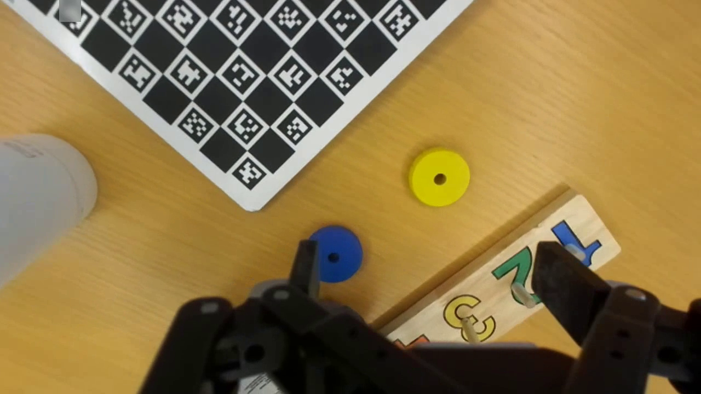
Judge whether the round blue block at [344, 260] lies more than 0.11 m away from the camera.
Answer:
yes
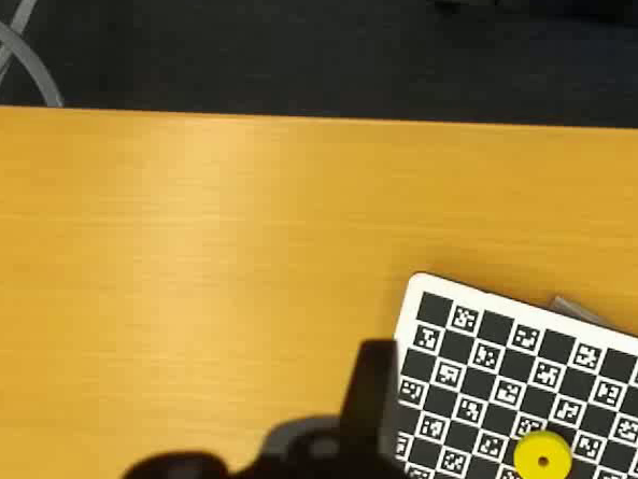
Judge whether the surface at [130, 81] lies more than 3.7 m away from the camera.
Answer:
no
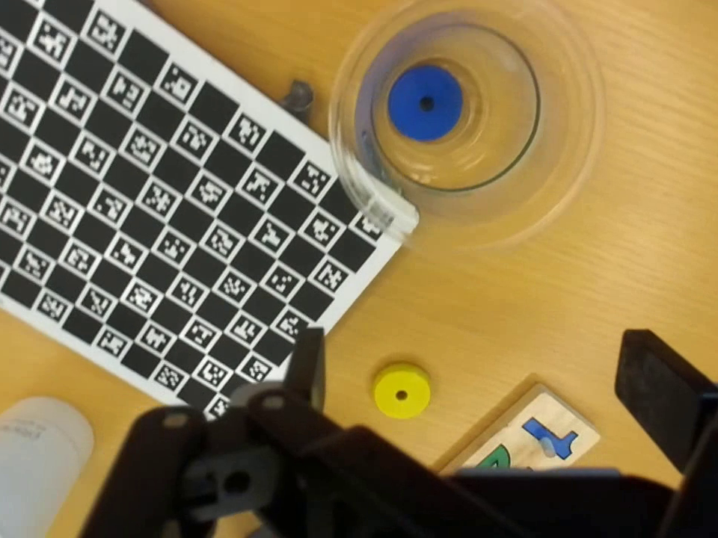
Judge whether the yellow block at [402, 391] lies more than 0.15 m away from the camera.
Answer:
yes
